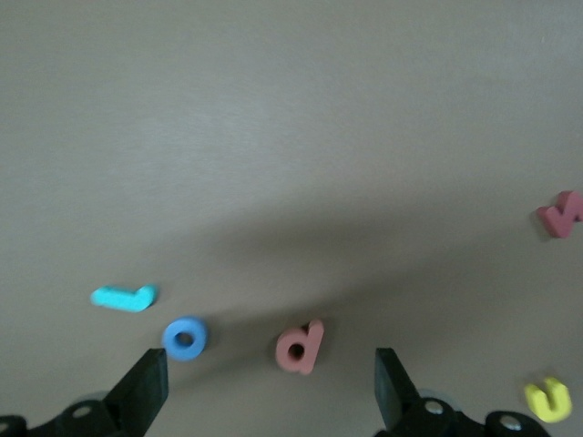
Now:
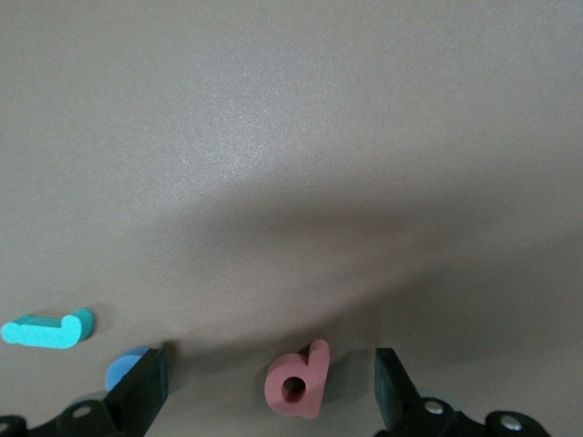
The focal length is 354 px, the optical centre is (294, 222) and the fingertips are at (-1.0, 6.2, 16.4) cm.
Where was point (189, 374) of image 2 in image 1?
[222, 337]
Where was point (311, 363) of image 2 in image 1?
[309, 335]
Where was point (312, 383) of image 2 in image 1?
[309, 349]
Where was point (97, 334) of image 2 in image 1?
[161, 302]
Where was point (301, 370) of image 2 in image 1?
[302, 339]
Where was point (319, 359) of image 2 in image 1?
[316, 332]
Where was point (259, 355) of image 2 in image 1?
[273, 327]
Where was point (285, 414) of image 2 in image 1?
[288, 370]
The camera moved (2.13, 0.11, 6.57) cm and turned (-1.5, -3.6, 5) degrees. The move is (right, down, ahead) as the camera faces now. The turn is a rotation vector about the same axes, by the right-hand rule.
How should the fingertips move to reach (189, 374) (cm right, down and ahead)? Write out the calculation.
Match in image 1: (222, 337)
Lens distortion: small
Without the rotation = (222, 337) rotated by (1.5, 3.6, -5) degrees = (255, 331)
Parallax in x = 255 − 189 = 66 px
Pixels from centre = 255 − 294 = -39 px
Depth = (focal length × move right − pixels from centre × move ahead) ÷ parallax = (354 × 2.13 − (-39) × 6.57) ÷ 66 = (754.02 − (-256.23)) ÷ 66 = 1010.25 ÷ 66 = 15.3 cm
Right of the camera = (x − centre x) × depth ÷ focal length = (189 − 294) × 15.3 ÷ 354 = -4.5 cm
Down from the camera = (y − centre y) × depth ÷ focal length = (374 − 222) × 15.3 ÷ 354 = 6.6 cm
From the fingertips = (right, down, depth) − fingertips = (-4.5, 6.6, 15.3) − (-1.0, 6.2, 16.4) = (-3.5, 0.4, -1.1) cm
Would closing now pinch that exact spot? maybe
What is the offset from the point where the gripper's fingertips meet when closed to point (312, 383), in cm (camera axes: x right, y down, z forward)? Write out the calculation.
Match in image 1: (309, 349)
Lens distortion: small
Without the rotation = (309, 349) rotated by (1.5, 3.6, -5) degrees = (342, 337)
Parallax in y = 337 − 383 = -46 px
Pixels from centre = 337 − 222 = 115 px
Depth = (focal length × move down − pixels from centre × move ahead) ÷ parallax = (354 × 0.11 − 115 × 6.57) ÷ (-46) = (38.94 − 755.55) ÷ (-46) = -716.61 ÷ (-46) = 15.6 cm
Right of the camera = (x − centre x) × depth ÷ focal length = (312 − 294) × 15.6 ÷ 354 = 0.8 cm
Down from the camera = (y − centre y) × depth ÷ focal length = (383 − 222) × 15.6 ÷ 354 = 7.1 cm
From the fingertips = (right, down, depth) − fingertips = (0.8, 7.1, 15.6) − (-1.0, 6.2, 16.4) = (1.8, 0.9, -0.8) cm
Would closing now pinch that exact spot? yes
